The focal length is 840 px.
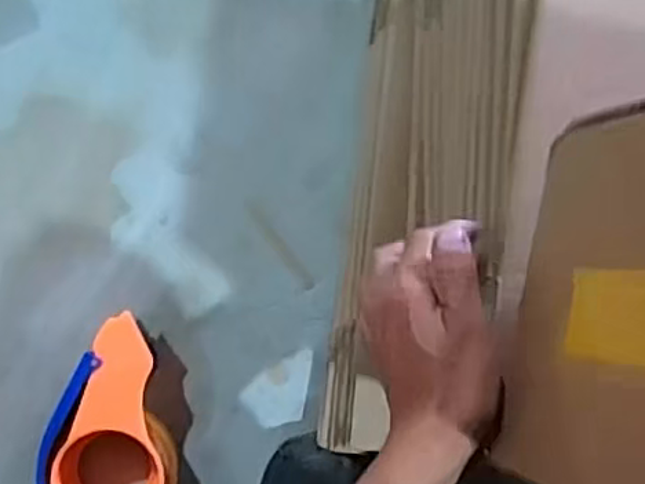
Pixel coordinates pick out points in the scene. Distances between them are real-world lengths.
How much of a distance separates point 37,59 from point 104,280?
177mm

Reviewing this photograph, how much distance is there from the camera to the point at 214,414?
63.6cm

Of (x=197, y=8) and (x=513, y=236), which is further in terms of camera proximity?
(x=197, y=8)

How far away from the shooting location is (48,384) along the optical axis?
62.1 cm

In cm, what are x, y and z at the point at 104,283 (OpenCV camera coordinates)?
(-16.8, 3.3, 63.9)

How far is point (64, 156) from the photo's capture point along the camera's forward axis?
64.8 centimetres

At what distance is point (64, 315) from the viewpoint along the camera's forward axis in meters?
0.631

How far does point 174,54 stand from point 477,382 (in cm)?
37.4

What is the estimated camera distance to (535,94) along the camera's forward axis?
1.730 feet

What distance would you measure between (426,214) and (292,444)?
0.635ft

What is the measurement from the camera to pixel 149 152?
658 millimetres

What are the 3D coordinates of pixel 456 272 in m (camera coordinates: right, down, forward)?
(0.073, 0.018, 0.458)

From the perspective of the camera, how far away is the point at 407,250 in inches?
19.45

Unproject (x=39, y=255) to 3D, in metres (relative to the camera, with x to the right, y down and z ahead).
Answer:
(-0.215, 0.012, 0.635)

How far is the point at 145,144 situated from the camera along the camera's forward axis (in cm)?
65.8

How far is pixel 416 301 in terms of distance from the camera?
0.460 m

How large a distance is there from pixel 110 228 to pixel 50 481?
0.644ft

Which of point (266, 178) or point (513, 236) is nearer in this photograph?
point (513, 236)

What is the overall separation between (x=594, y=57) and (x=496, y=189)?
0.098 m

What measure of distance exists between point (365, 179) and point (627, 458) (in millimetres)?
343
